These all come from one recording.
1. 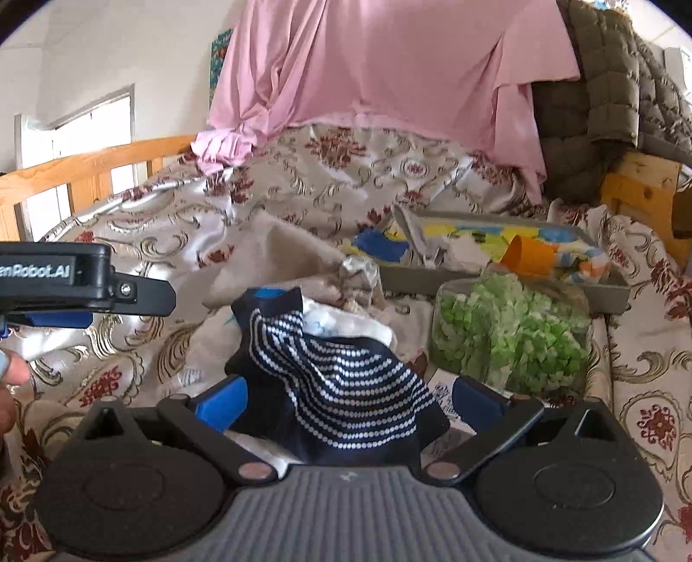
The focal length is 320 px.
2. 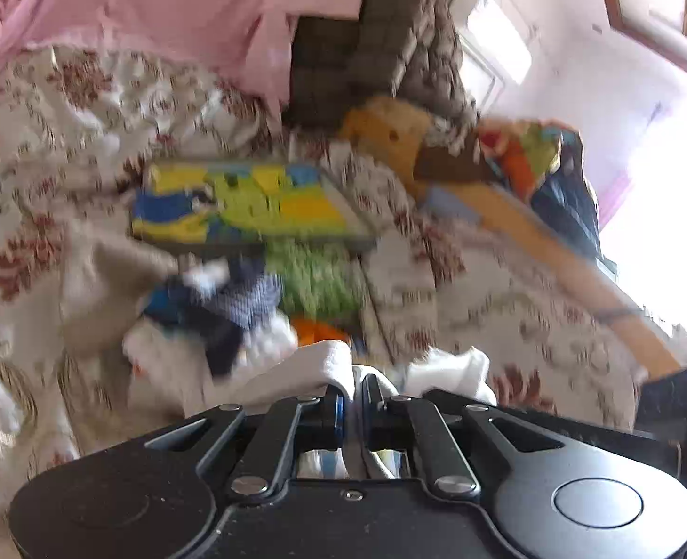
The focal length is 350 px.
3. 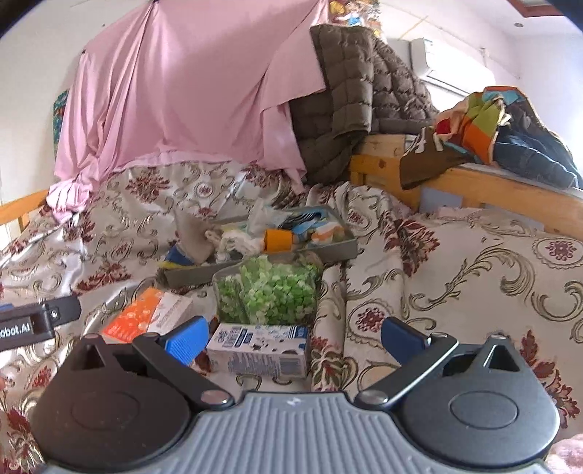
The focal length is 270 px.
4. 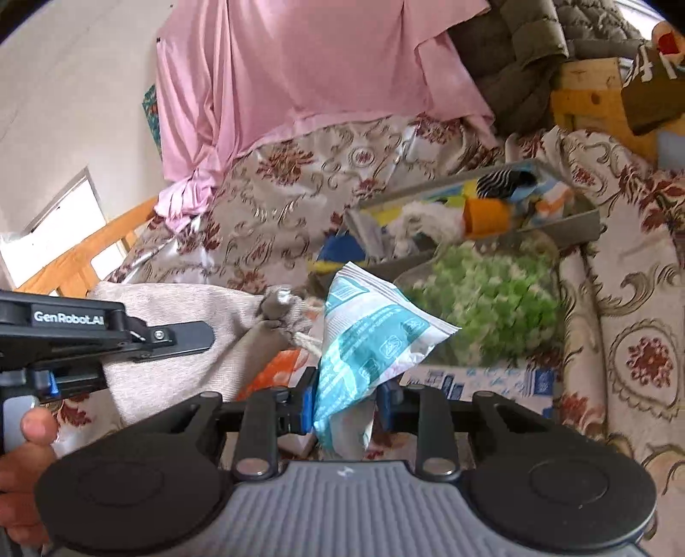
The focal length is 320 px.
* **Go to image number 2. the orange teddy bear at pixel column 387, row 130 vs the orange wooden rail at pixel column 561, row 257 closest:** orange wooden rail
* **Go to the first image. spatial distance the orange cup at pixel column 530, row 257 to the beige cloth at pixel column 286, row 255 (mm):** 242
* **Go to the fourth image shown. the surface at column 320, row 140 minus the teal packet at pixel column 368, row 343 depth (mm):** 591
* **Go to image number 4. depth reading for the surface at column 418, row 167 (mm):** 588
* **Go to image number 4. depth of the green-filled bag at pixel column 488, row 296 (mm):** 232
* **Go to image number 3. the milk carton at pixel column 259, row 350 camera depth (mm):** 274
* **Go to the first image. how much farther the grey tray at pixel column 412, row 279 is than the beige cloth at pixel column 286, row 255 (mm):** 82
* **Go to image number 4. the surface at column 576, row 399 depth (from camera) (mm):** 150
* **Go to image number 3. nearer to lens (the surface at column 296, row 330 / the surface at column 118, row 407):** surface at column 118, row 407
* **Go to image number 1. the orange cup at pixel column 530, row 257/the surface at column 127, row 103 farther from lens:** surface at column 127, row 103
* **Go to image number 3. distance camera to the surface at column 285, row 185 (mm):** 839
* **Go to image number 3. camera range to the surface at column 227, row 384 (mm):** 263
